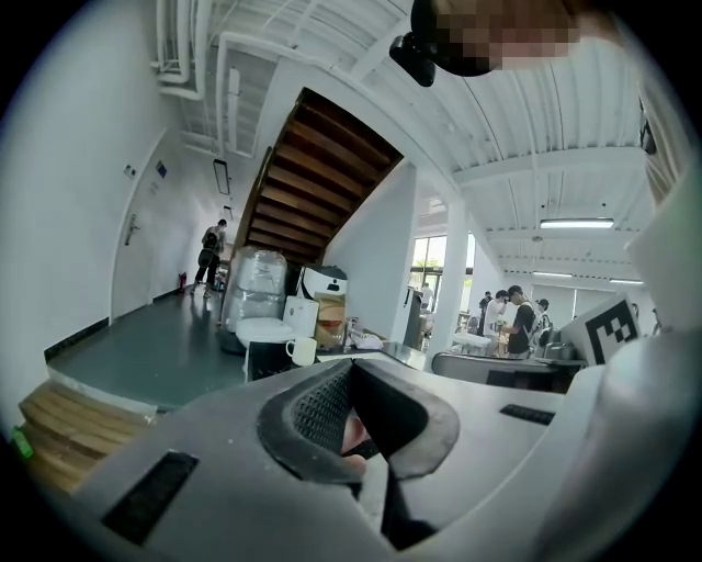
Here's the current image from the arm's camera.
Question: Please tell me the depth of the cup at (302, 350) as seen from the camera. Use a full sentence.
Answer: Seen from the camera, the cup at (302, 350) lies at a depth of 23.7 in.

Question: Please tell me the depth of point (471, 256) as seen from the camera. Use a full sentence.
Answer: Seen from the camera, point (471, 256) lies at a depth of 242.6 in.

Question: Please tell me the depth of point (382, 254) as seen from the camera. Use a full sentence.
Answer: Seen from the camera, point (382, 254) lies at a depth of 73.7 in.

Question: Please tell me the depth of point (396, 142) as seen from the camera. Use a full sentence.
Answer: Seen from the camera, point (396, 142) lies at a depth of 55.0 in.

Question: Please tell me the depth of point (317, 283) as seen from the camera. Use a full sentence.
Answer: Seen from the camera, point (317, 283) lies at a depth of 73.9 in.

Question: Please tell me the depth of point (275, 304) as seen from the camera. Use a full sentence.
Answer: Seen from the camera, point (275, 304) lies at a depth of 66.7 in.

